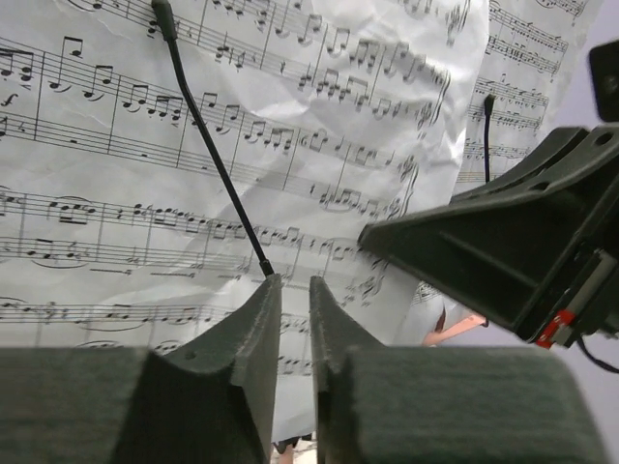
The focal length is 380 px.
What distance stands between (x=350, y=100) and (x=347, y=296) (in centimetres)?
9.7

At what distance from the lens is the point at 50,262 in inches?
5.50

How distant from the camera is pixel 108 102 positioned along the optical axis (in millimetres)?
132

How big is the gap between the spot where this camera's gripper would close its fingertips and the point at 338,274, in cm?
4.7

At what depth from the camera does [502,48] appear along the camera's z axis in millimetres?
264

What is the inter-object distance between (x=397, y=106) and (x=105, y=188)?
0.131 meters

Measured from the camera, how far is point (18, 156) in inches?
4.94

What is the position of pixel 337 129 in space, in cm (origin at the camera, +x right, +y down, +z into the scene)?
(1.1, -4.9, 17.4)

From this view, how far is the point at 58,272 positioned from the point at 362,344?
0.123 m

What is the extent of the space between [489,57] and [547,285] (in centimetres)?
17.3

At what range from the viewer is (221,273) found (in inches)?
6.78

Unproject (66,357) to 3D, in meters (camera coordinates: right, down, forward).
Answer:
(-0.022, 0.011, 0.033)

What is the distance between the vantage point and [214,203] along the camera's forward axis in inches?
6.33

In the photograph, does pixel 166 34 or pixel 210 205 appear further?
pixel 210 205

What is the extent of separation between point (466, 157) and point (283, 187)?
0.175m

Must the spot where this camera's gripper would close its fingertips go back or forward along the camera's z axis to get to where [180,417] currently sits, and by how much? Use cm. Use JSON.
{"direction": "back", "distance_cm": 10.4}

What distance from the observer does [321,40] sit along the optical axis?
0.521 feet

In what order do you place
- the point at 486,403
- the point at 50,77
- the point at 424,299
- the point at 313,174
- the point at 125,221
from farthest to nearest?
1. the point at 424,299
2. the point at 313,174
3. the point at 125,221
4. the point at 50,77
5. the point at 486,403

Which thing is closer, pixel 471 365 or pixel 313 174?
pixel 471 365

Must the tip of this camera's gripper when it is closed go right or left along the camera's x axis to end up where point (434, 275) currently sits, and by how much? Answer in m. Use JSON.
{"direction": "right", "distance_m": 0.065}

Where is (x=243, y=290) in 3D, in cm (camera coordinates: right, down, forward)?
(-3.3, 2.5, 17.9)

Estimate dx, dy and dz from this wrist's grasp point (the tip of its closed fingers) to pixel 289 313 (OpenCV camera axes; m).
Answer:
(-0.005, 0.021, 0.045)

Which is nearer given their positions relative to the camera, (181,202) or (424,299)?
(181,202)

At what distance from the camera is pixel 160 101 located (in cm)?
14.0

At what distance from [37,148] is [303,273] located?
11.7 cm

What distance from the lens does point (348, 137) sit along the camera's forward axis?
0.177m

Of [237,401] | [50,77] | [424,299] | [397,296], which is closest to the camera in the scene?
[237,401]
